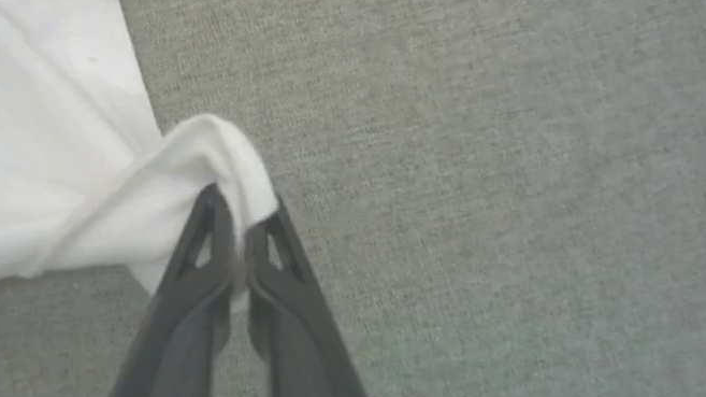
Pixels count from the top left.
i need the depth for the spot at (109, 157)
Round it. about 13 cm
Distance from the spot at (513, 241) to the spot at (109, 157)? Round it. about 11 cm
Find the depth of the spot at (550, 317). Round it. about 15 cm
